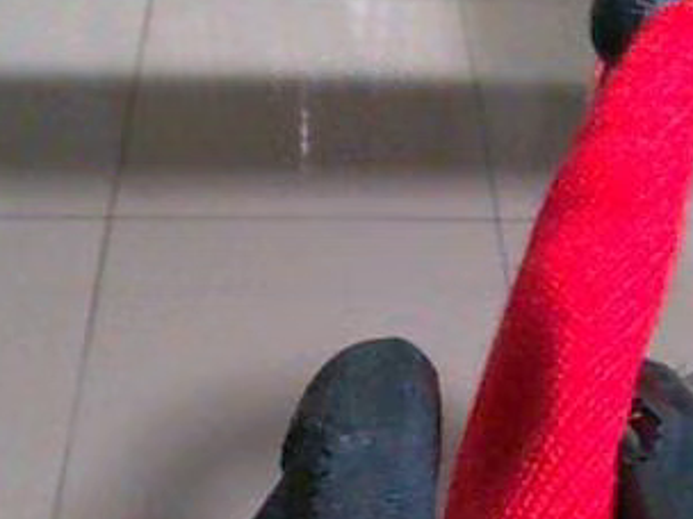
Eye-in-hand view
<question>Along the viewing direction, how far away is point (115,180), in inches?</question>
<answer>Maybe 51.2 in.</answer>
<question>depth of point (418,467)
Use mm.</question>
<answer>The camera is 67 mm from point (418,467).</answer>
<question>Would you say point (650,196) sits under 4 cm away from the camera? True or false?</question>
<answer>false</answer>
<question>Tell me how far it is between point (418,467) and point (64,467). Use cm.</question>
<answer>Just about 103.9 cm.</answer>
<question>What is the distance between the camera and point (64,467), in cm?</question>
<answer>Roughly 103.2 cm from the viewpoint.</answer>
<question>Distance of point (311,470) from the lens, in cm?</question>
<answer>6.6 cm or so.</answer>
